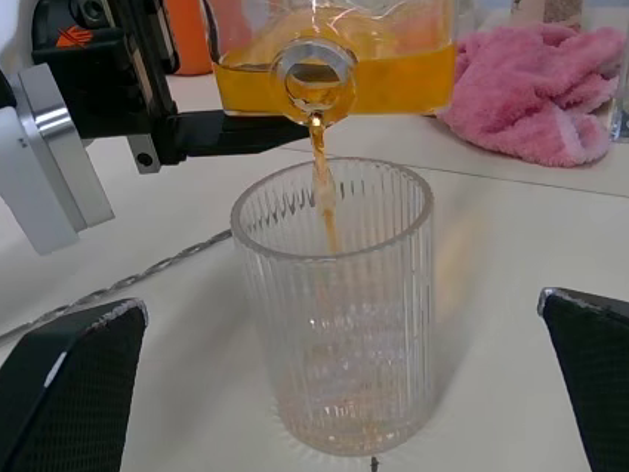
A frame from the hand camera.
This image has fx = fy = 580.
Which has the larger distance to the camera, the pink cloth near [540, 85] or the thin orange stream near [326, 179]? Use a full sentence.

Ranking the pink cloth near [540, 85] and the thin orange stream near [326, 179] by depth, the farther comes out as the pink cloth.

